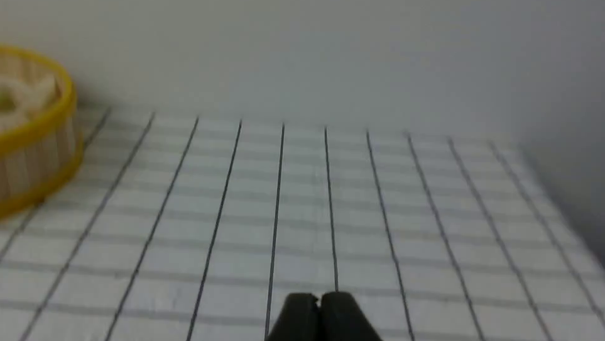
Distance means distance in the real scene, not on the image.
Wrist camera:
point [475, 11] ↔ point [159, 33] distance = 318mm
sensor-to-point [312, 272] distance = 416mm
point [56, 70] distance from viewpoint = 544mm
point [159, 33] or point [348, 253] nearer camera = Point [348, 253]
